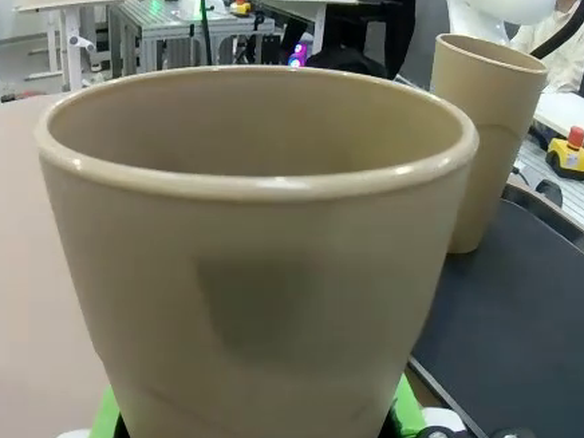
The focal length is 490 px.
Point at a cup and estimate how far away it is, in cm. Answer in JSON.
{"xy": [256, 216], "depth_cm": 5.2}
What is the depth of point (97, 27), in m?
3.502
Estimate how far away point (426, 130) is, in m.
0.089
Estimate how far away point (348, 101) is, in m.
0.102
